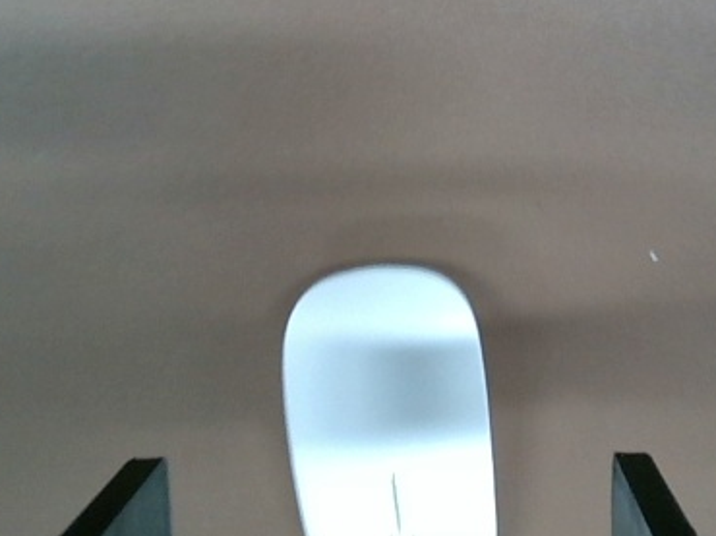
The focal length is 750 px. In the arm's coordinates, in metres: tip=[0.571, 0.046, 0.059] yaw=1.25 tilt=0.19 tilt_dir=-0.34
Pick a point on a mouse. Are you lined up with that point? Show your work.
Mouse: at (389, 432)
Spot straight below the gripper: (406, 350)
Error right in the picture ≈ -0.006 m
Error up in the picture ≈ -0.026 m
Picture right, in the arm's axes = (cos(yaw), sin(yaw)) = (cos(1.25), sin(1.25)) = (0.315, 0.949)
Picture up, in the arm's axes = (-sin(yaw), cos(yaw)) = (-0.949, 0.315)
Move = error right × picture right + error up × picture up = -0.006 × (0.315, 0.949) + (-0.026) × (-0.949, 0.315) = (0.023, -0.014) m
New position = tip + move = (0.571, 0.046) + (0.023, -0.014) = (0.594, 0.032) m
Distance to move = √(0.023² + (-0.014)²) = 0.027 m
Lined up (within 0.02 m)? 0.027 ≥ 0.02, so no
